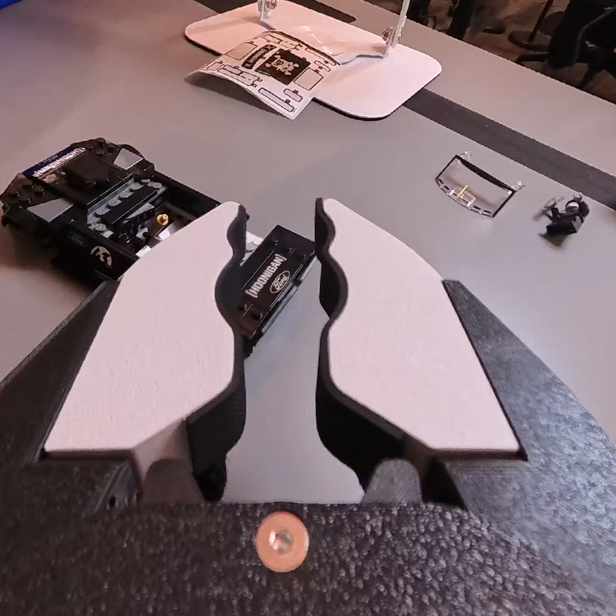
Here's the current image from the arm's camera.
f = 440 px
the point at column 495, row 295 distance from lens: 25.4 cm.
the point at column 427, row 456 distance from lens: 6.8 cm.
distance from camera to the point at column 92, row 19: 37.3 cm.
